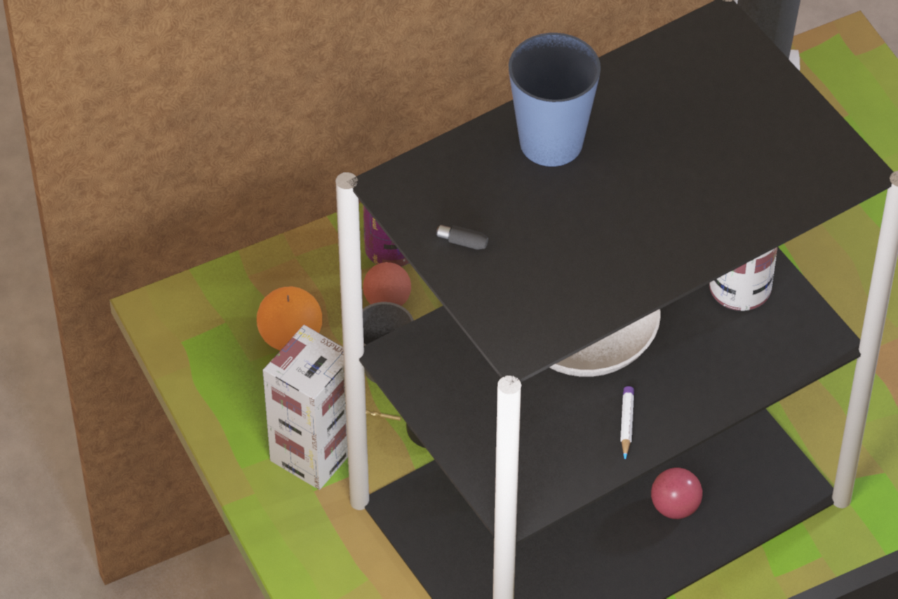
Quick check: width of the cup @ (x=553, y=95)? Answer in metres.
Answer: 0.08
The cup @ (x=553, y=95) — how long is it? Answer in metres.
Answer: 0.13
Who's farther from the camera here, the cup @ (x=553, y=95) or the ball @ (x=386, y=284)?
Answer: ball
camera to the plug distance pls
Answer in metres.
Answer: 3.00
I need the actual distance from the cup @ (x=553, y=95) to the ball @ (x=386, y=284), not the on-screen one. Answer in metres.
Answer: 0.61
